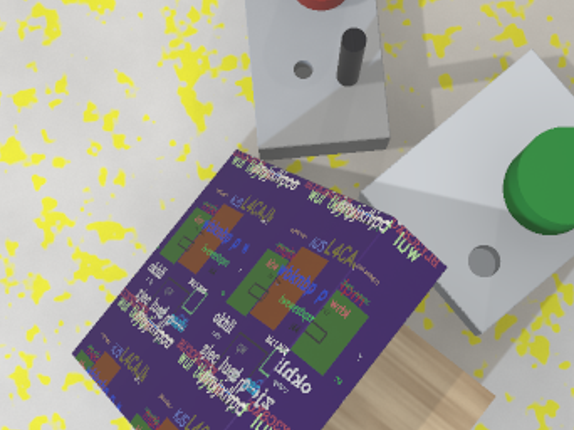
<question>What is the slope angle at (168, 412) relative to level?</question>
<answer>58 degrees.</answer>
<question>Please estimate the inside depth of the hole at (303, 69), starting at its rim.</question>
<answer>1.1 cm.</answer>
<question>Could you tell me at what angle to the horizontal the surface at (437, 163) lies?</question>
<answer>0 degrees.</answer>
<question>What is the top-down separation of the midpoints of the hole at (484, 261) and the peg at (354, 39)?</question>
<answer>9.8 cm.</answer>
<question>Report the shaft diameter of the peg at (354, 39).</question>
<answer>1.0 cm.</answer>
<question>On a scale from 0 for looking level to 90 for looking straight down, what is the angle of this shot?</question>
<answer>82 degrees.</answer>
